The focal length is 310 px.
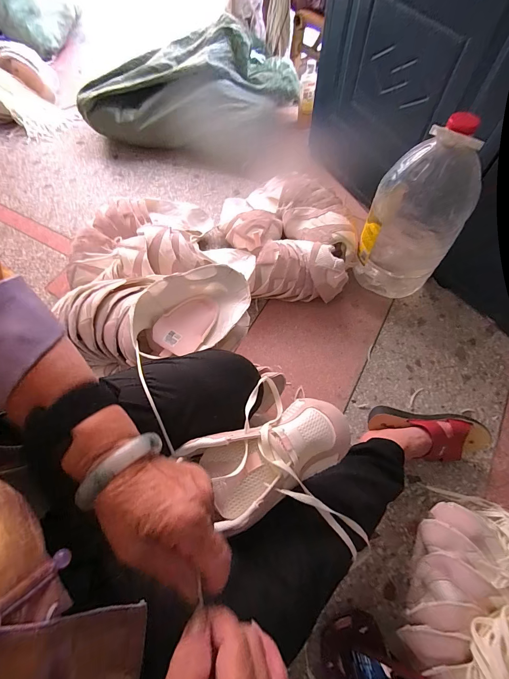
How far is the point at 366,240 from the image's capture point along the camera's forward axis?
0.76 meters

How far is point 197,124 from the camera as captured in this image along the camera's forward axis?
1.08m

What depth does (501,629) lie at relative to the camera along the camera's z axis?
0.42m

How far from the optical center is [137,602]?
256 millimetres

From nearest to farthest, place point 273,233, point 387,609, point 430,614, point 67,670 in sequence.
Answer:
point 67,670 < point 430,614 < point 387,609 < point 273,233

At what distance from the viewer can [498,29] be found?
1.727 ft

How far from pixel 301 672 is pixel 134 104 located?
1.53m

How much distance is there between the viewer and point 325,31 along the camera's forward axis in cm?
95.9

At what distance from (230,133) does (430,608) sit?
1.36m

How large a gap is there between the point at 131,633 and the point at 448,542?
0.50m

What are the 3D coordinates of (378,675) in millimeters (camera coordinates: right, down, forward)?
(188, 509, 475)

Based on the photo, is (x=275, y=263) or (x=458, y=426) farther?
(x=275, y=263)

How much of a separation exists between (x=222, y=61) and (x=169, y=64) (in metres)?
0.18

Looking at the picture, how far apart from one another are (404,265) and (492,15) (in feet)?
1.43

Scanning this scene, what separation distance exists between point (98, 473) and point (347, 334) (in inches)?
28.07

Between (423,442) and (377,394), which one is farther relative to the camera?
(377,394)

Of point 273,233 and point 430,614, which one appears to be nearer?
point 430,614

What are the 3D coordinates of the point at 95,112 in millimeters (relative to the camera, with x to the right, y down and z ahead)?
(-533, -761, 1051)

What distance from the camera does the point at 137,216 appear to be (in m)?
0.84

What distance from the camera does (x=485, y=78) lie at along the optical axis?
0.56 meters

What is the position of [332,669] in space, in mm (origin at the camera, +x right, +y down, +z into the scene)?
(130, 546, 519)

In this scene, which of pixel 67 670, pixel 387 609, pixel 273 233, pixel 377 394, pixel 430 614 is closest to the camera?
pixel 67 670

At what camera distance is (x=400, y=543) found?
2.019 ft
